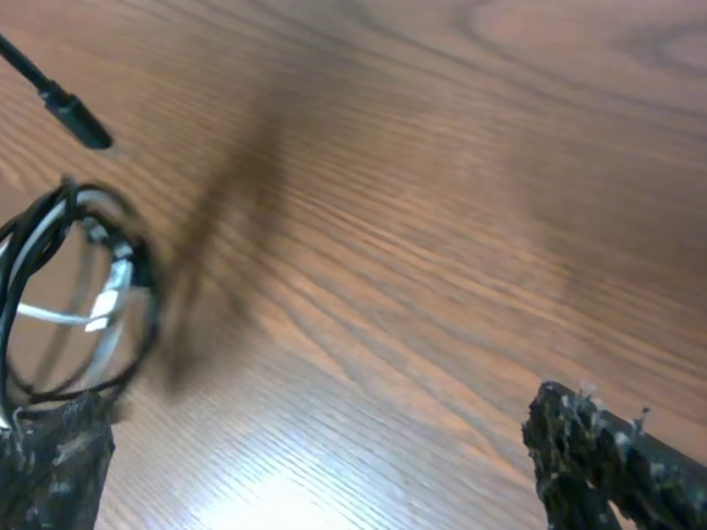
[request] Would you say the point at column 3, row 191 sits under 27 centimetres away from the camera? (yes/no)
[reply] No
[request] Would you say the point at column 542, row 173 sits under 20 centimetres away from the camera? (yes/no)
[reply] No
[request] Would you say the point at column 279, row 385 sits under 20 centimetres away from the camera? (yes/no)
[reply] No
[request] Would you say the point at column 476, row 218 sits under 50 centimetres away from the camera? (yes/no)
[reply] Yes
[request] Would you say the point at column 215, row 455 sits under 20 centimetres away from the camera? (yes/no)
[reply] No
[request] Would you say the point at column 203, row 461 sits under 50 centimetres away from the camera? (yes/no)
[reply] Yes
